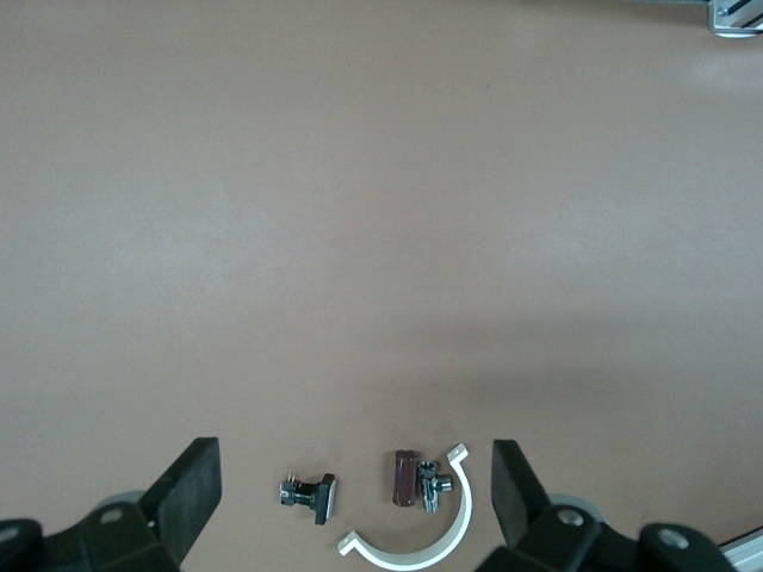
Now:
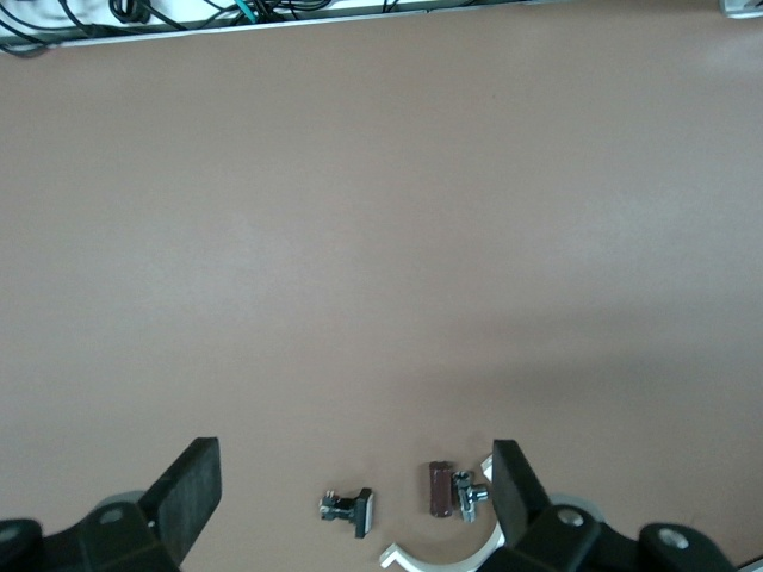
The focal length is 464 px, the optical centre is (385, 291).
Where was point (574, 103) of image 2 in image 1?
[565, 101]
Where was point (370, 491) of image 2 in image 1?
[333, 477]
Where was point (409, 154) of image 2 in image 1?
[399, 135]
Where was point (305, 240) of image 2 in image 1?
[285, 214]
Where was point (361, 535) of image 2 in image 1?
[321, 522]
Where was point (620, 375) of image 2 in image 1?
[588, 374]
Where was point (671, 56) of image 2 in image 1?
[661, 66]
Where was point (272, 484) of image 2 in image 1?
[231, 466]
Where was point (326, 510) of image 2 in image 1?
[286, 495]
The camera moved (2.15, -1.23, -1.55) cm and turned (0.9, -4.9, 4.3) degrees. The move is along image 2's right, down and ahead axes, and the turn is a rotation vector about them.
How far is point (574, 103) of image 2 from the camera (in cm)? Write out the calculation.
Same point in image 1: (565, 101)
Lens distortion: small
With the camera's turn undone = (565, 101) rotated by (-0.9, 4.9, -4.3) degrees = (596, 88)
Parallax in x = 596 − 574 = 22 px
Pixels from centre = 596 − 385 = 211 px
Depth = (focal length × move right − pixels from centre × move ahead) / parallax = (464 × 2.15 − 211 × (-1.55)) / 22 = (997.6 − (-327.05)) / 22 = 1324.65 / 22 = 60.2 cm
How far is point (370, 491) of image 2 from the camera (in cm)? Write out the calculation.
Same point in image 1: (333, 477)
Lens distortion: small
With the camera's turn undone = (333, 477) rotated by (-0.9, 4.9, -4.3) degrees = (387, 487)
Parallax in x = 387 − 370 = 17 px
Pixels from centre = 387 − 385 = 2 px
Depth = (focal length × move right − pixels from centre × move ahead) / parallax = (464 × 2.15 − 2 × (-1.55)) / 17 = (997.6 − (-3.1)) / 17 = 1000.7 / 17 = 58.9 cm
